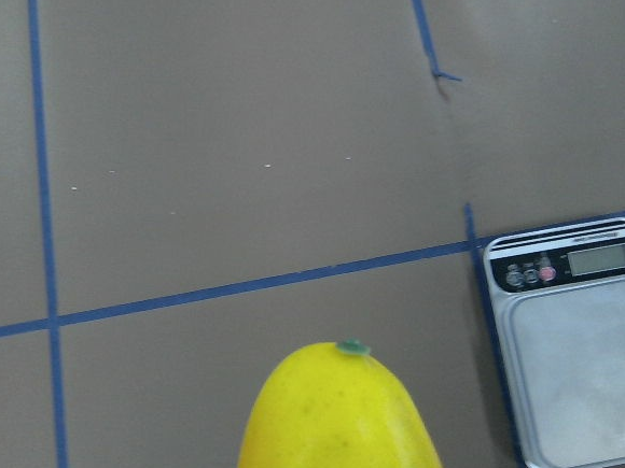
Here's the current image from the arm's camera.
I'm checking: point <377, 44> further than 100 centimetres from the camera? no
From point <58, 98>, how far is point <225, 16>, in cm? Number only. 19.1
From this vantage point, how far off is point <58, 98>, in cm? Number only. 50.5
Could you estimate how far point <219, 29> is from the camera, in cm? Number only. 51.8
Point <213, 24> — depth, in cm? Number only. 51.9
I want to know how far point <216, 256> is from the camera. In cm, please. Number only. 47.7
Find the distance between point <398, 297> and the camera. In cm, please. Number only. 47.0
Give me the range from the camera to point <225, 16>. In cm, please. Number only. 52.1
